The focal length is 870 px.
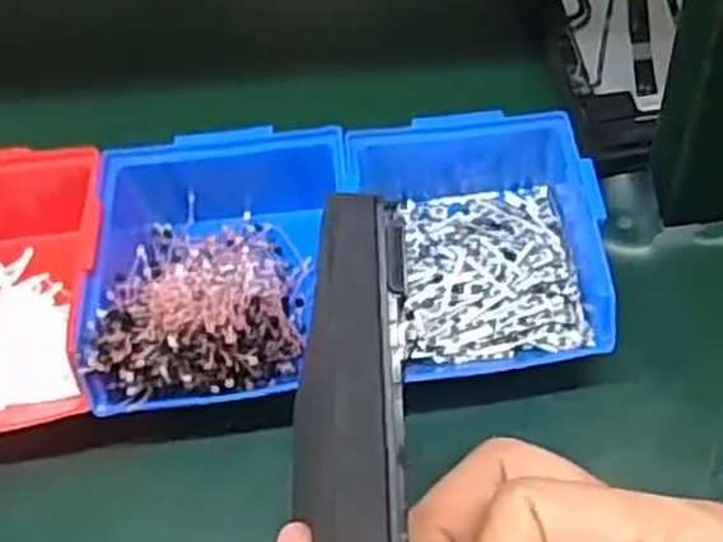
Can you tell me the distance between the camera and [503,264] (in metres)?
0.47

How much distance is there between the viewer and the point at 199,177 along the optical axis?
1.680 feet

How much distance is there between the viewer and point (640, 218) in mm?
494

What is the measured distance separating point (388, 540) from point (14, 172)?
42.2 cm

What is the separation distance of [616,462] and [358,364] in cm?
29.5

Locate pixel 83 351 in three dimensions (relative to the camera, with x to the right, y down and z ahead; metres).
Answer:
(-0.116, 0.035, 0.425)

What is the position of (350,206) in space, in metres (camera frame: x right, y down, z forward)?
(-0.001, -0.014, 0.195)

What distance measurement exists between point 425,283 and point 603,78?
196 millimetres

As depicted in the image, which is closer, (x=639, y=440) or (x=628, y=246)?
(x=639, y=440)

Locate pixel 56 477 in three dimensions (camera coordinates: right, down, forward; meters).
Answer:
(-0.140, 0.099, 0.470)

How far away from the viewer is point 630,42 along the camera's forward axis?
560mm

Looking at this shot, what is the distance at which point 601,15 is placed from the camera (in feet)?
1.90

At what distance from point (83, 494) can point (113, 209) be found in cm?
13.8

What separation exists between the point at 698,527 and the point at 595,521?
0.85 inches

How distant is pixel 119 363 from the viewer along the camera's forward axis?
41.3 cm

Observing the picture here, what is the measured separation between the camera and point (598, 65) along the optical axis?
0.55m

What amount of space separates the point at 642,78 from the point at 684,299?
16.7cm

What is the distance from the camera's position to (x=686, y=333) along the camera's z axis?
0.45 metres

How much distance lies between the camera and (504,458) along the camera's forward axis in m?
0.21
